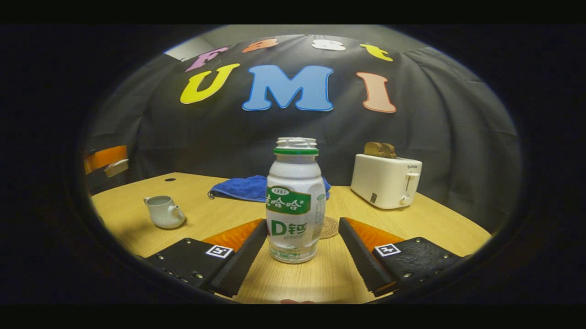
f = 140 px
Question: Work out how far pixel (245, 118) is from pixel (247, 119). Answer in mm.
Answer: 15 mm.

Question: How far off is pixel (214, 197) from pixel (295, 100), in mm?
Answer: 460 mm.

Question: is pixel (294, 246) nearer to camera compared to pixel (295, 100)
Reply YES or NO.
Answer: YES.

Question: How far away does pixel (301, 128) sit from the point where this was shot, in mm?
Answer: 474 mm.

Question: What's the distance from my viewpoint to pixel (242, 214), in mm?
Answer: 277 mm.

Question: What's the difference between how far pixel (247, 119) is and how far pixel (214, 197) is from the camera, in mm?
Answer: 141 mm.

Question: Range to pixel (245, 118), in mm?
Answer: 474 mm.

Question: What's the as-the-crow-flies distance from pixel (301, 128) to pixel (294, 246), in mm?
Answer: 444 mm.

